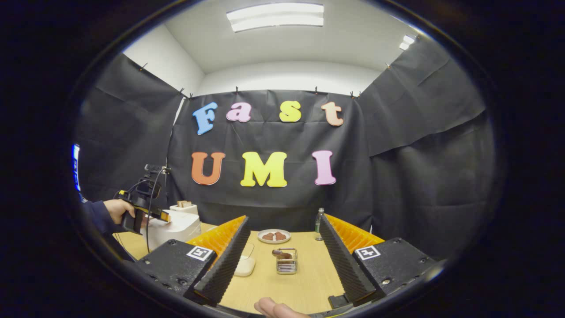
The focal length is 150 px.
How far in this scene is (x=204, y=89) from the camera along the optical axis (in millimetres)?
1676

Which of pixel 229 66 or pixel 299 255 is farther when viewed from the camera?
pixel 229 66

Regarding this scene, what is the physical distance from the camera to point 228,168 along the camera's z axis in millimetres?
1055

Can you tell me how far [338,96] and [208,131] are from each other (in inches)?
52.45

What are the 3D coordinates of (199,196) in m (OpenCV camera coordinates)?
(-0.678, 0.313, 0.964)

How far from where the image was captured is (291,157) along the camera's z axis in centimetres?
110.3

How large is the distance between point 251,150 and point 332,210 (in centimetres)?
83.2

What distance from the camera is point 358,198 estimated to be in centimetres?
99.7

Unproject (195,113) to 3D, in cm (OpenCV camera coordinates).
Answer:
(-85.0, -53.2, 110.1)

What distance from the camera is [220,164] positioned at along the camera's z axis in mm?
1055

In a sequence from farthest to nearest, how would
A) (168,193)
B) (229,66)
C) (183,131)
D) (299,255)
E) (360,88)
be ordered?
(229,66) → (360,88) → (183,131) → (168,193) → (299,255)

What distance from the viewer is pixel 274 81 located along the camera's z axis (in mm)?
1652

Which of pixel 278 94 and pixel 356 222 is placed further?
pixel 278 94

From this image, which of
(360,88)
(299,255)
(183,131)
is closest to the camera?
(299,255)

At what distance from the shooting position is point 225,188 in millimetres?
1011

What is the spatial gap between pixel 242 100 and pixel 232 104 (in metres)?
0.11

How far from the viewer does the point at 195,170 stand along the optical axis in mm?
1012

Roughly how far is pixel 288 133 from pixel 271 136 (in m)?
0.14

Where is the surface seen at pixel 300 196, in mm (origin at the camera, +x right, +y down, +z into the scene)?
(126, 287, 1016)

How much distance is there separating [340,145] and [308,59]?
1.96m

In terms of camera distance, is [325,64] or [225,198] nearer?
[225,198]

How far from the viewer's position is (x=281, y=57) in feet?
5.67

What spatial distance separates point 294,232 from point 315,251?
44.1 centimetres
